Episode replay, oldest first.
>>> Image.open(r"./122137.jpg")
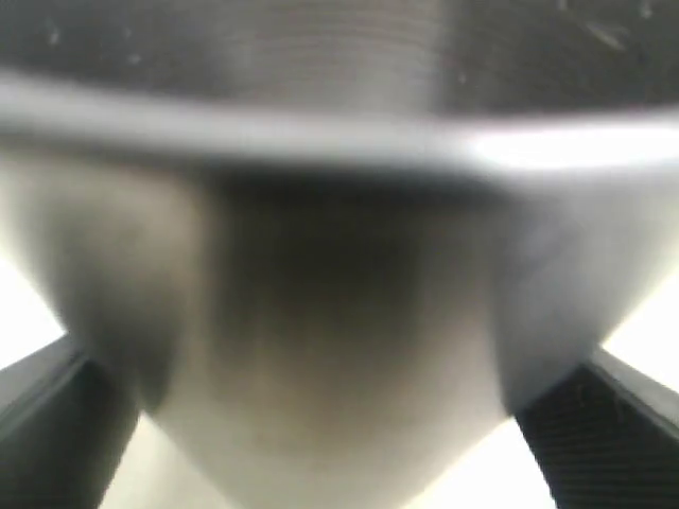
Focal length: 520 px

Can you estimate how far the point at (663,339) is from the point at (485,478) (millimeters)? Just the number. 88
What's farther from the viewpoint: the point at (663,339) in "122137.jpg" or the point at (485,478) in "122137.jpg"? point at (663,339) in "122137.jpg"
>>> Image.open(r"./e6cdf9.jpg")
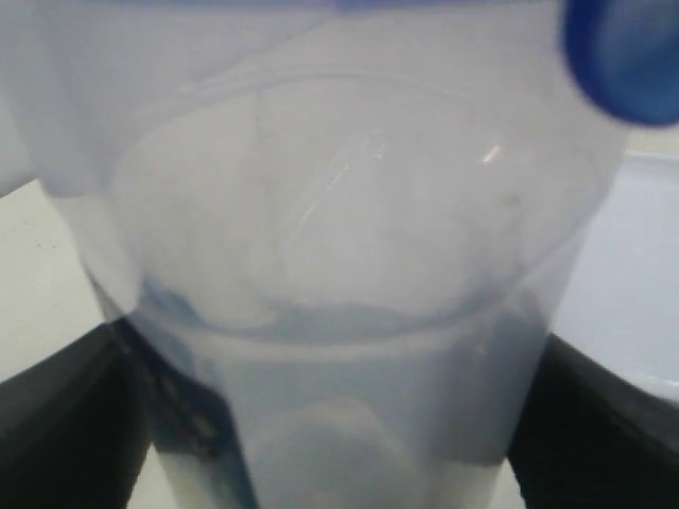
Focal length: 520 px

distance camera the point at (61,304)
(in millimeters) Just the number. 254
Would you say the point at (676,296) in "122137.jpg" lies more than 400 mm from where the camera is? no
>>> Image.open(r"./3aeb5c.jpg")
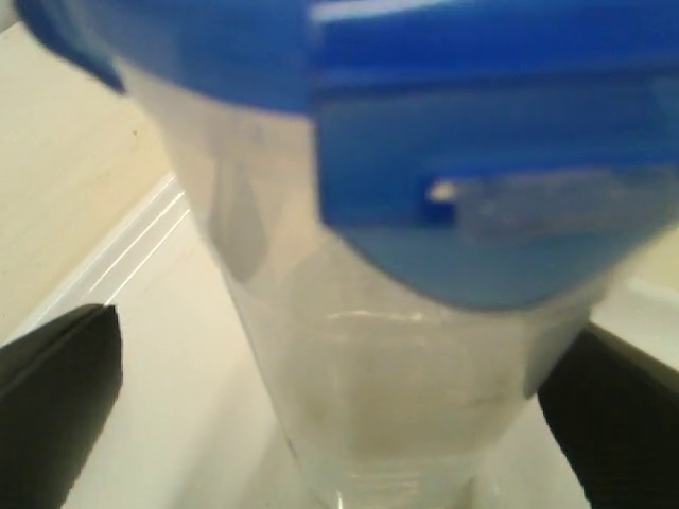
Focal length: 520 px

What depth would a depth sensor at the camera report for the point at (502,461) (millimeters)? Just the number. 175
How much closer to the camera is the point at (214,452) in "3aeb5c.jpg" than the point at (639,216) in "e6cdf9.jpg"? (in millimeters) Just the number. 93
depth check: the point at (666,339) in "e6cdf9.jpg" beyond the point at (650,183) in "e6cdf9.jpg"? no
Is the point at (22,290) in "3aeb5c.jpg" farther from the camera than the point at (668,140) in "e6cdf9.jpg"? no
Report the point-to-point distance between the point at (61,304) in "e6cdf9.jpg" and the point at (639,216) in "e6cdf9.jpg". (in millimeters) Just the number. 294
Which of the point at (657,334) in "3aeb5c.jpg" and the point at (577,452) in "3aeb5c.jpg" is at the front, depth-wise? point at (577,452) in "3aeb5c.jpg"
